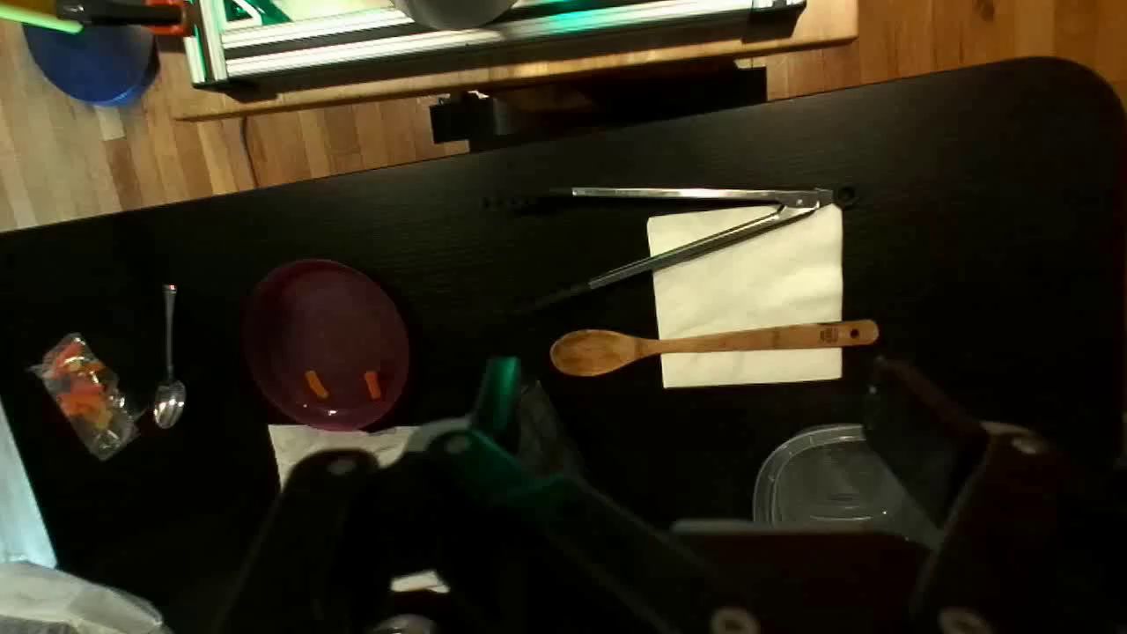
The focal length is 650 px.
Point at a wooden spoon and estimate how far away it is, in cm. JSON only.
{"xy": [712, 342], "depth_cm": 61.0}
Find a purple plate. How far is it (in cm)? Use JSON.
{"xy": [326, 309], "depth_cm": 68.1}
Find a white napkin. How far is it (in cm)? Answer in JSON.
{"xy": [749, 291], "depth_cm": 59.4}
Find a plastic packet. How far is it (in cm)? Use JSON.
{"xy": [84, 396], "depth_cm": 74.8}
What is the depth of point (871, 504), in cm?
56.2
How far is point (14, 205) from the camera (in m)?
1.68
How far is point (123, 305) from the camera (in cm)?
72.9
